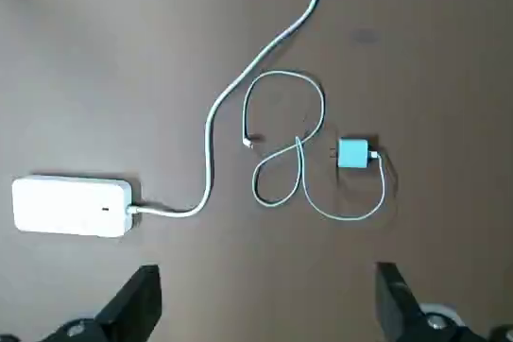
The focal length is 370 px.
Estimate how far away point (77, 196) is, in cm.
57.6
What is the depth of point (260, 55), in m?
0.560
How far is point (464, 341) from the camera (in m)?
0.092
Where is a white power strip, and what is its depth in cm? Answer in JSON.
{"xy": [68, 205], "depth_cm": 57.9}
